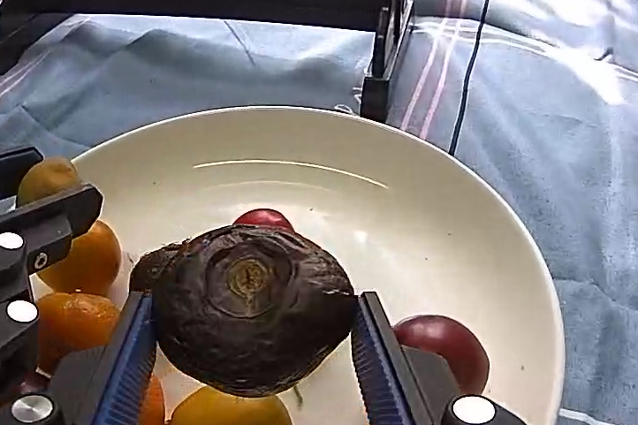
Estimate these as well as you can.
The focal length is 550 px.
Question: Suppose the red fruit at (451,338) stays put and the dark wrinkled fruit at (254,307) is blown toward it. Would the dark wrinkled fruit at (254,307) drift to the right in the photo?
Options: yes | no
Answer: yes

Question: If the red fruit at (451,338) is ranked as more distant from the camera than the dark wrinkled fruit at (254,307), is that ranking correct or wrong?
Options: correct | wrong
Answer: correct

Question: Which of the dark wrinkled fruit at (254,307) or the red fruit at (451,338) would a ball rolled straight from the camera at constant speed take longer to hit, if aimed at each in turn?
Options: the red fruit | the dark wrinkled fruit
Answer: the red fruit

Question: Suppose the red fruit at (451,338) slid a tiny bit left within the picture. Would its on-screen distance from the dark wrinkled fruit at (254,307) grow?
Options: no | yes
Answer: no

